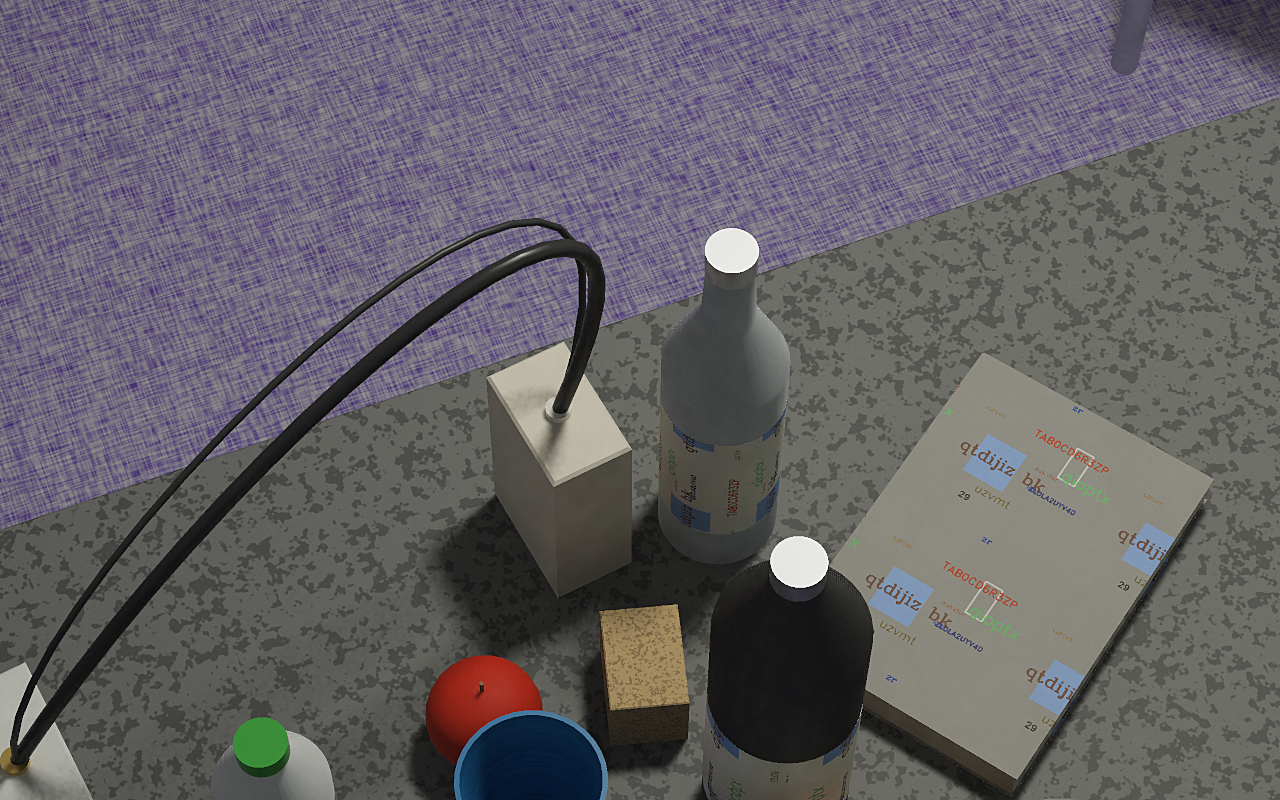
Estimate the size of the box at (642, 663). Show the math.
Actual size ≈ 8.2 cm
Opposite edges: (637, 608), (651, 741)
Size in pixels = √((651 - 637)² + (741 - 608)²) = 134 px
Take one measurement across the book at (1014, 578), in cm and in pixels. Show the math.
Actual size ≈ 17.2 cm
Opposite edges: (882, 492), (1112, 642)
Size in pixels = √((1112 - 882)² + (642 - 492)²) = 275 px
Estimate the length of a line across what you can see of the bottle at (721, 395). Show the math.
Actual size ≈ 7.5 cm
Opposite edges: (660, 394), (787, 397)
Size in pixels = √((787 - 660)² + (397 - 394)²) = 127 px
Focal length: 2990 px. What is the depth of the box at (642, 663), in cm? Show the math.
Distance = focal length × actual size / size in pixels = 2990 × 8.2 / 134 = 183.0 cm
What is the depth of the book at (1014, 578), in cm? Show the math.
Distance = focal length × actual size / size in pixels = 2990 × 17.2 / 275 = 187.0 cm
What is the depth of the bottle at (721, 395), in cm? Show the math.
Distance = focal length × actual size / size in pixels = 2990 × 7.5 / 127 = 176.6 cm
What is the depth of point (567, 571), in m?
1.857
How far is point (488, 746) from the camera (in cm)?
173.2
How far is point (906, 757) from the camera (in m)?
1.827
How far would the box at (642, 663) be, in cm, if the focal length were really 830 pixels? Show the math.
Distance = focal length × actual size / size in pixels = 830 × 8.2 / 134 = 50.8 cm
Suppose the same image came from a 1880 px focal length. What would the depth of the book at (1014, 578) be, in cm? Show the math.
Distance = focal length × actual size / size in pixels = 1880 × 17.2 / 275 = 117.6 cm
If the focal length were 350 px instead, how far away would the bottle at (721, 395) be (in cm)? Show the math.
Distance = focal length × actual size / size in pixels = 350 × 7.5 / 127 = 20.7 cm
